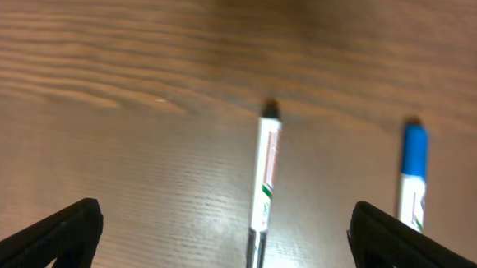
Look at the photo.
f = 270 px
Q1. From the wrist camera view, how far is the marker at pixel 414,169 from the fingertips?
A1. 18.0 centimeters

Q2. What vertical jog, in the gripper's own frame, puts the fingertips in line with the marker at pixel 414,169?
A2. down by 5.0 centimeters

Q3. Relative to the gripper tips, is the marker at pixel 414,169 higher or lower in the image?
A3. higher

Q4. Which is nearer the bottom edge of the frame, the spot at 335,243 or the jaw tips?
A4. the spot at 335,243

